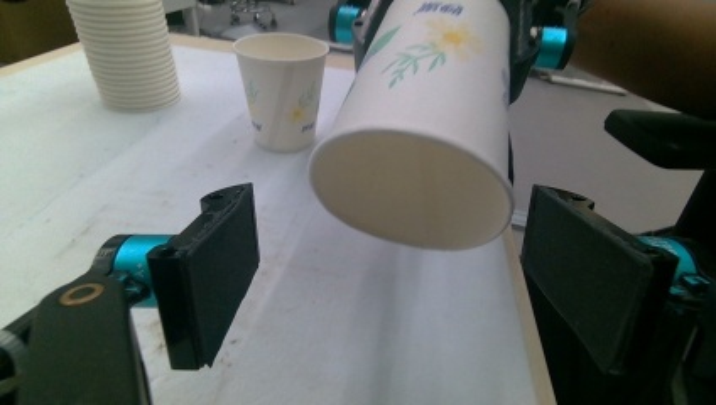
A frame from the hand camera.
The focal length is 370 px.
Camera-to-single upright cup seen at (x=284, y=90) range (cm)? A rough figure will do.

27

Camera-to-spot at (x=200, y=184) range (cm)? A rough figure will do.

27

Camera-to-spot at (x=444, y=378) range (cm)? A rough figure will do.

17

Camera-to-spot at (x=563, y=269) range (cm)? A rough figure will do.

9

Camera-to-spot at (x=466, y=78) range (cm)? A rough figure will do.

11

